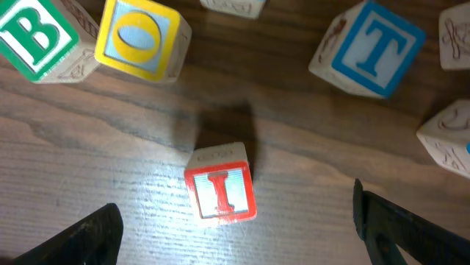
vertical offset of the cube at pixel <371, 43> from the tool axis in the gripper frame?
up 0.063 m
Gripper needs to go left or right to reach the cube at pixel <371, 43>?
right
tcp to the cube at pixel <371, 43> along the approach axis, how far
0.033 m
